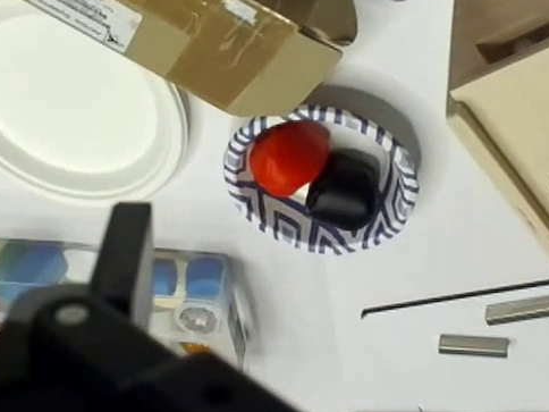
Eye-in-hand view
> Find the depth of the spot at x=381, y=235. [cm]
about 67.2 cm
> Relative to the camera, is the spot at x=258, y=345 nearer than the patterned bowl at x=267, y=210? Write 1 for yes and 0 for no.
0
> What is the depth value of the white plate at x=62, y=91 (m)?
about 0.676 m
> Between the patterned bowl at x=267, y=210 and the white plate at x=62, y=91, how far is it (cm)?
about 19.6 cm
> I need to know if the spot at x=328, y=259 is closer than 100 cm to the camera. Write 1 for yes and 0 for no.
1
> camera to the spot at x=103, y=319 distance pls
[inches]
about 4.5 in
